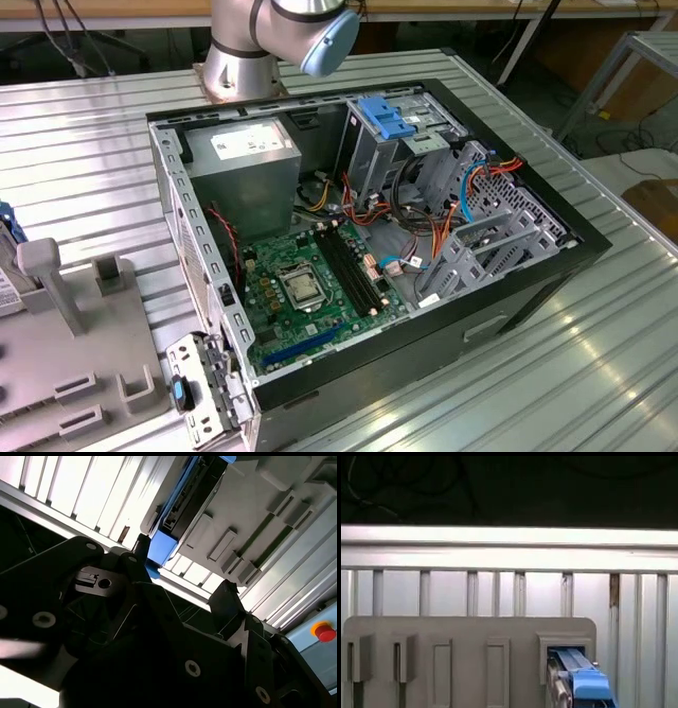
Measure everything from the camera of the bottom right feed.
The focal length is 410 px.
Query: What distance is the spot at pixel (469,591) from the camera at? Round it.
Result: About 34 cm
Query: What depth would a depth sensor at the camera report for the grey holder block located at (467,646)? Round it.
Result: About 33 cm
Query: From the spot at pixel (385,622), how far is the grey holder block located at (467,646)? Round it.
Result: About 7 cm
